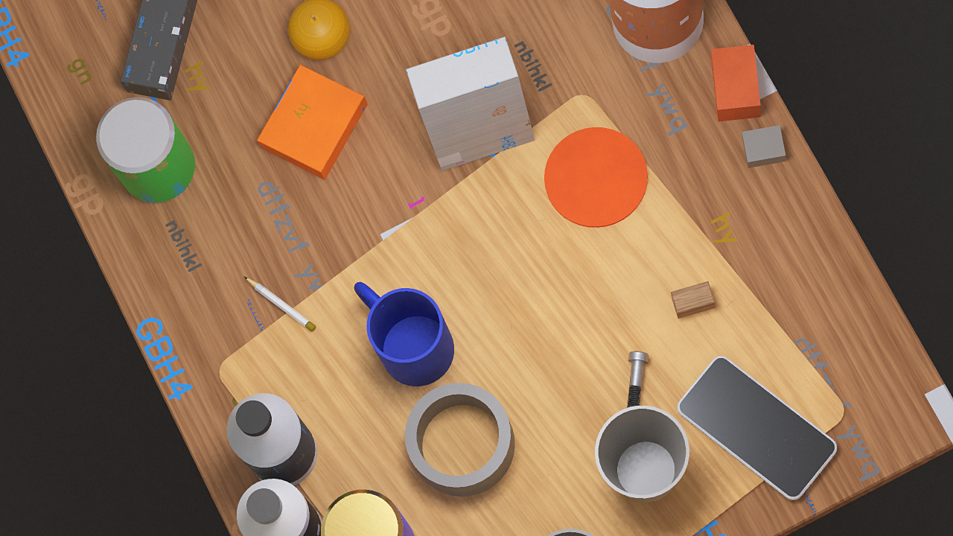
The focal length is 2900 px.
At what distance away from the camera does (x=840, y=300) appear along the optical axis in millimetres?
2701

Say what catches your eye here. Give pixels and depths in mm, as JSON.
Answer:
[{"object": "block", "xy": [764, 146], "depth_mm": 2726}]

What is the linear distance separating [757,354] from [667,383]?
88mm

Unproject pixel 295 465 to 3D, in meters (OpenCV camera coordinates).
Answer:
(-0.165, 0.180, 2.642)

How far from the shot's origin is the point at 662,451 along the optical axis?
8.775 ft

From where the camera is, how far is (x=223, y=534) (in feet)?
11.726

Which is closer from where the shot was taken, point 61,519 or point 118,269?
point 118,269

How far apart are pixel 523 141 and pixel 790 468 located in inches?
15.84

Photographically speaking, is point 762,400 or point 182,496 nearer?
point 762,400

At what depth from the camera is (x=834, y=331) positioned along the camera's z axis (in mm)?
2694

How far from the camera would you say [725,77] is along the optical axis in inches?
107.41

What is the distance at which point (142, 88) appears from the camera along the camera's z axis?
2.793 meters

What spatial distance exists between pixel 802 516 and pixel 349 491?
0.418m

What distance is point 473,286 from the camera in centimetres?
273.5

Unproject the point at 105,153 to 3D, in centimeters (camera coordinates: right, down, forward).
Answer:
(-34.4, -10.6, 269.0)

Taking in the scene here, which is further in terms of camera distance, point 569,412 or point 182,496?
point 182,496

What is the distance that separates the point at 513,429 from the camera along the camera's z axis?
8.849 ft

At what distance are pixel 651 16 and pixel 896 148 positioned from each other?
1035 mm
